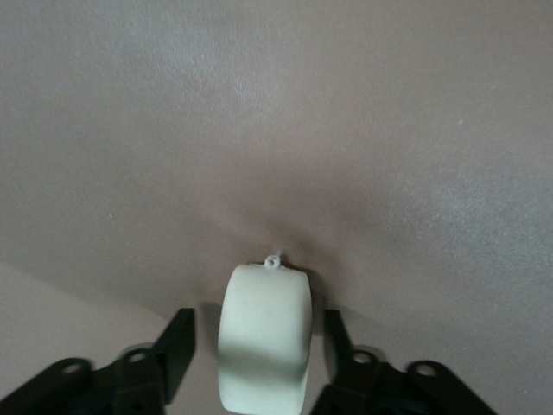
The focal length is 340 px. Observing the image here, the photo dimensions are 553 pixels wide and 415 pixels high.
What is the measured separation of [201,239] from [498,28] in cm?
14.7

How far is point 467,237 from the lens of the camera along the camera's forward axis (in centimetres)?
14.4

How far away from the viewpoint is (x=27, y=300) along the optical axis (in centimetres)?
17.1

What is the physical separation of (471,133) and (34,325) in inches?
9.00

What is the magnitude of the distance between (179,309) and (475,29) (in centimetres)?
16.8

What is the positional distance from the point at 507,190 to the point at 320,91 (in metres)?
0.09

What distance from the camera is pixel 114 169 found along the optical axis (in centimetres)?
15.1

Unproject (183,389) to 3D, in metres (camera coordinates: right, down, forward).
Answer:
(-0.050, 0.094, 0.175)

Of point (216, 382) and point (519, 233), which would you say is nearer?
point (519, 233)

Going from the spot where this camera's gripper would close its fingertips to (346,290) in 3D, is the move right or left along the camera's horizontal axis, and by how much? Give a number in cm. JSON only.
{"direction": "right", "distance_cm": 4.1}

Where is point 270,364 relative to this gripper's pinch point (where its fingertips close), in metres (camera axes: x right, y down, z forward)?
(0.007, -0.005, -0.040)

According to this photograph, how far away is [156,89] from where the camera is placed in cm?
14.1

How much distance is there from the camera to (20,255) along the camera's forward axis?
165mm

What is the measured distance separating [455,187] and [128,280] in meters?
0.16

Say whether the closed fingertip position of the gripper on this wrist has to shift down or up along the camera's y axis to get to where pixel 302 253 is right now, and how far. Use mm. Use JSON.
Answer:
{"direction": "up", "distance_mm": 43}

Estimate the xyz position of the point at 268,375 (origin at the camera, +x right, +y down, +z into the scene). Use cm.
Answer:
(-0.4, 6.2, 12.5)

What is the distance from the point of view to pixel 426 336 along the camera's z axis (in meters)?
0.16

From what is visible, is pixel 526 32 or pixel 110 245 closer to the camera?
pixel 526 32

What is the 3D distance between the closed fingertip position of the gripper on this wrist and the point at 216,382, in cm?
3.5

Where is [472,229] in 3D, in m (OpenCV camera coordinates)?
(0.083, 0.008, 0.143)

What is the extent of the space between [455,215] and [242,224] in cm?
9.3

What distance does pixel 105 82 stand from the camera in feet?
0.47

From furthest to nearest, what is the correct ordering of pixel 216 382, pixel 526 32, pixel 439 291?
pixel 216 382 → pixel 439 291 → pixel 526 32

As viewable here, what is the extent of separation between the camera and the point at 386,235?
5.78 inches

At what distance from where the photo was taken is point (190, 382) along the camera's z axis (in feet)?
0.57

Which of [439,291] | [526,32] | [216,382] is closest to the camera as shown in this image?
[526,32]
